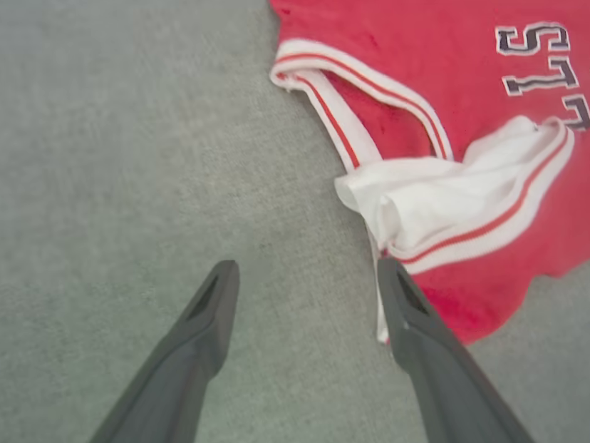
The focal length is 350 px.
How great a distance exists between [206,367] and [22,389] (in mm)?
125

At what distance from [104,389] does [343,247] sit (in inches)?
4.97

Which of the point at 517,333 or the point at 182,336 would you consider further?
the point at 517,333

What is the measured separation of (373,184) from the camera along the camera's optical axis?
0.167m

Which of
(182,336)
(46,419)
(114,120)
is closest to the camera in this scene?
(182,336)

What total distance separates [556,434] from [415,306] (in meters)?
0.179

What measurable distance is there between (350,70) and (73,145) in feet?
0.492

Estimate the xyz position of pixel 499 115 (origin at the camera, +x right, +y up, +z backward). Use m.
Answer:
(0.128, 0.067, -0.212)

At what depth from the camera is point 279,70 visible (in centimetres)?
19.6

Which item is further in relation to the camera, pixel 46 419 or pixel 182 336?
pixel 46 419

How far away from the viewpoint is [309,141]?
0.631 ft

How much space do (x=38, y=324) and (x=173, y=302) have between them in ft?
0.192

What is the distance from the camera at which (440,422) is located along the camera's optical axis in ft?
0.197

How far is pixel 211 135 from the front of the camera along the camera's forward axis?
0.614ft

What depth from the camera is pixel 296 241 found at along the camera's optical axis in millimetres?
177

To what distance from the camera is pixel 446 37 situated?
22.5 cm

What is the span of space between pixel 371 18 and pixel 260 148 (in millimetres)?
115

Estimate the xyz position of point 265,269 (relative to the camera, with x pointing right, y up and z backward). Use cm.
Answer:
(-1.4, -2.4, -17.2)

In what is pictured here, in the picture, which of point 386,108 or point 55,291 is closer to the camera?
point 55,291

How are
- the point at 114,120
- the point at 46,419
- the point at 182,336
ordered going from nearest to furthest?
the point at 182,336 → the point at 46,419 → the point at 114,120

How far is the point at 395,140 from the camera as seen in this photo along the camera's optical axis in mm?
196

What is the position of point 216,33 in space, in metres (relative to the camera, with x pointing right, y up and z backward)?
(-0.045, 0.109, -0.208)

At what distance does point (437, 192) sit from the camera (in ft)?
0.492
